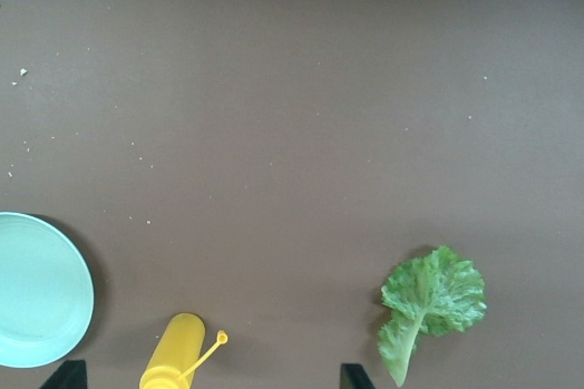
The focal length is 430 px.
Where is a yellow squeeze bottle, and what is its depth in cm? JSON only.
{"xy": [165, 386], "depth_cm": 39.9}
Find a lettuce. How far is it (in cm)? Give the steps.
Location: (432, 292)
Opposite edges: (378, 343), (472, 265)
Size in pixels = sqrt((472 - 378)^2 + (343 - 265)^2) = 122 px
Real size ≈ 14.6 cm
Depth = focal length * real size / size in pixels = 430 * 14.6 / 122 = 51.5 cm
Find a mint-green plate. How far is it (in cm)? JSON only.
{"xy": [11, 280], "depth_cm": 54.3}
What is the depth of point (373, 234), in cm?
51.8
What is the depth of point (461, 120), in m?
0.492
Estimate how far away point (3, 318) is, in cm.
55.2
